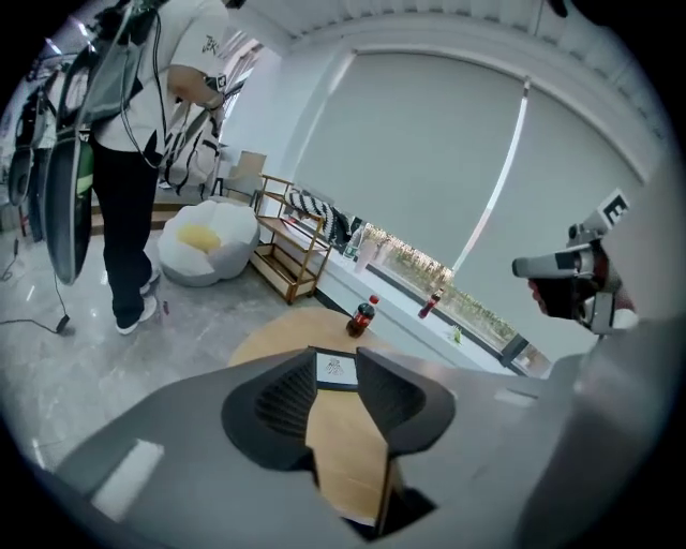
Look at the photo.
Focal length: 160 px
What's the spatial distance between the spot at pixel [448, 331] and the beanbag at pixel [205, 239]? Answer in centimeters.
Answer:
203.1
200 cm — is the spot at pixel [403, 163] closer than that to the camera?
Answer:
Yes.
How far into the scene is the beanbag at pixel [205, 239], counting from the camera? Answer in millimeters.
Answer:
1095
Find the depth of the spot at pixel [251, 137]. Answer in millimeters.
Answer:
1665
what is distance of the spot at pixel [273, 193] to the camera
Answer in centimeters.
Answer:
122.9
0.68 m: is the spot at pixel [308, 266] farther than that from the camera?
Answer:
Yes.
